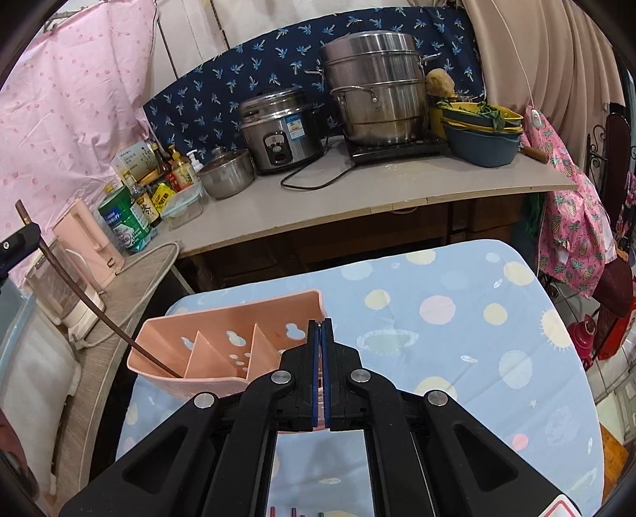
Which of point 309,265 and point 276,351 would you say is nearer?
point 276,351

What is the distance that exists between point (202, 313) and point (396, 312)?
0.760 ft

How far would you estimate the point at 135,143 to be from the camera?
0.778 metres

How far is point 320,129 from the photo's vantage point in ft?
2.976

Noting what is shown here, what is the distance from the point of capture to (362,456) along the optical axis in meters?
0.187

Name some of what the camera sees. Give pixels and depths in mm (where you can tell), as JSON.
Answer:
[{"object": "white cord", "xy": [130, 263]}, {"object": "blender", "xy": [64, 294]}, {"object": "chopstick", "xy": [91, 302]}, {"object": "holder", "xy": [223, 349], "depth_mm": 222}]

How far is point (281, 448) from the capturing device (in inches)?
8.34

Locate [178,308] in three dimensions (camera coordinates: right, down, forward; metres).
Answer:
(-0.290, 0.085, 0.445)

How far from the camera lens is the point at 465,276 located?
31.1 cm

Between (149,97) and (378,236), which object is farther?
(149,97)

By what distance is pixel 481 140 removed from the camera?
43.1 cm

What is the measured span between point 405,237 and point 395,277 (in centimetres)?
31.4

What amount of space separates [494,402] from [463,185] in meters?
0.433

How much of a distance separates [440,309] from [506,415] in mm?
162

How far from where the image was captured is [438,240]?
660 millimetres

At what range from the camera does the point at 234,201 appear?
67.8 centimetres

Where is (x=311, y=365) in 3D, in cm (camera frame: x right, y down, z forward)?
(-0.3, 3.7, 8.9)

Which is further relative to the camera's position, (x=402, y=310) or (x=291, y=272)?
(x=291, y=272)
